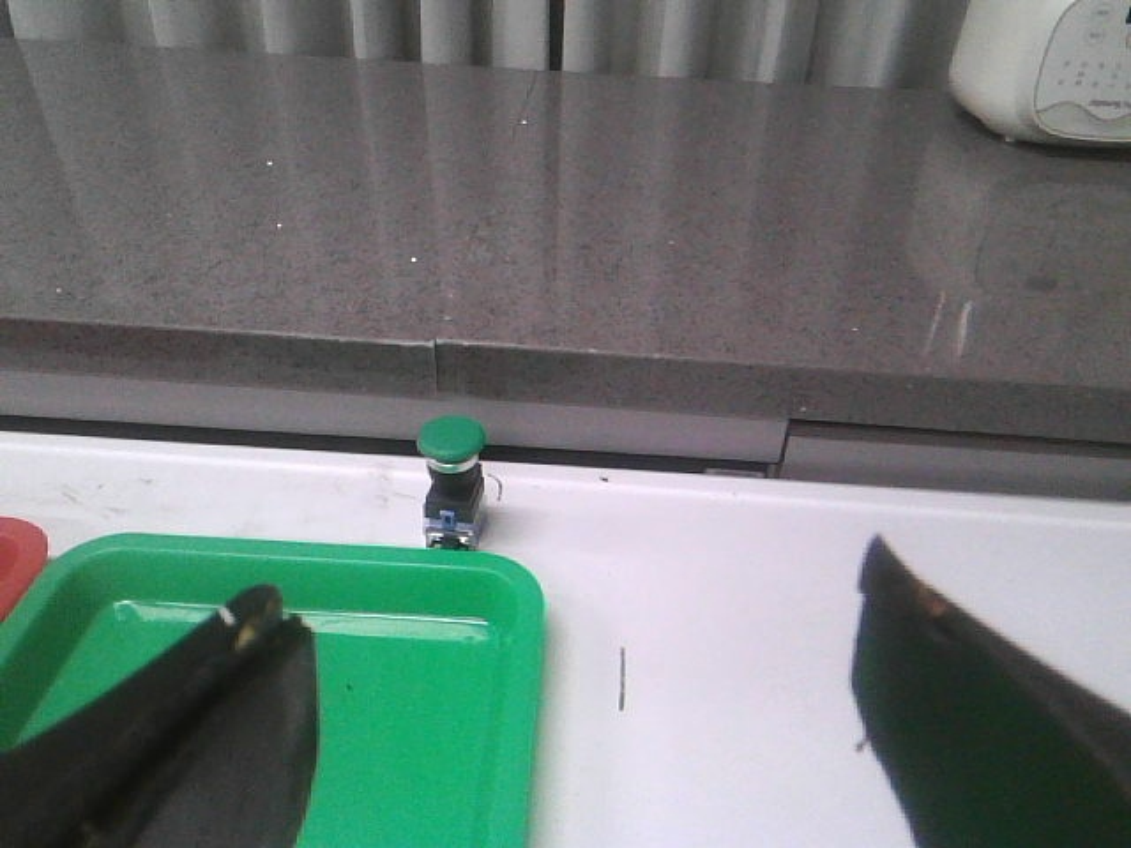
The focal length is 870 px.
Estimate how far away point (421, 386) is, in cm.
54.9
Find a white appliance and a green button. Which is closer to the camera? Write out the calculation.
White appliance: at (1038, 66), depth ≈ 79.2 cm
Green button: at (449, 440), depth ≈ 48.3 cm
Depths: 48.3 < 79.2
Answer: green button
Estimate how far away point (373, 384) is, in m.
0.550
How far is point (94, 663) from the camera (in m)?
0.439
